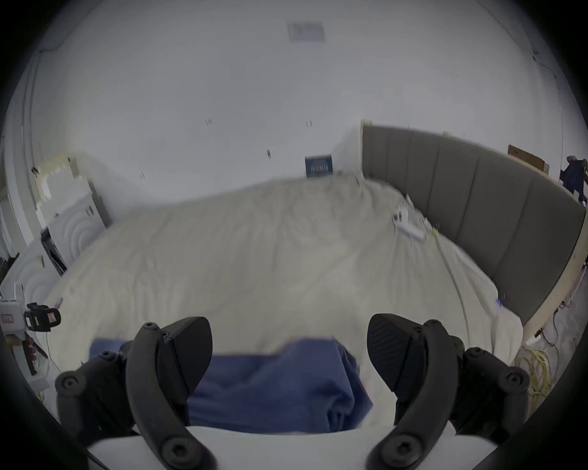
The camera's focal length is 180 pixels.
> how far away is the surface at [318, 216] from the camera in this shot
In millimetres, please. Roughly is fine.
648 mm
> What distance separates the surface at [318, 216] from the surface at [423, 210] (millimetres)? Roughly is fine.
390 mm
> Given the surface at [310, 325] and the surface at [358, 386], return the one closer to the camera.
the surface at [358, 386]
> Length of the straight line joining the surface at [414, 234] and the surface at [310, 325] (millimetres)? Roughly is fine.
402 mm
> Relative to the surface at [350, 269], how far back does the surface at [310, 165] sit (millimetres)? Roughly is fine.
700 mm
